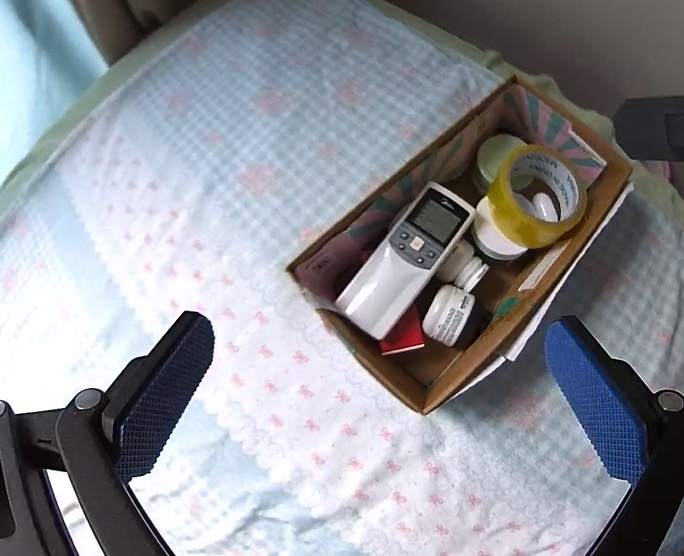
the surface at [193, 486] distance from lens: 40.4 centimeters.
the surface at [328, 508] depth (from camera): 38.1 centimeters.
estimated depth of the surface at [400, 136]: 45.9 centimeters.
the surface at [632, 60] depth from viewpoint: 42.2 centimeters.
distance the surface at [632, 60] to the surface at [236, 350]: 70.2 centimeters.
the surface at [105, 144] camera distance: 52.5 centimeters.
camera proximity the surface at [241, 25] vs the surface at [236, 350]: The surface at [236, 350].
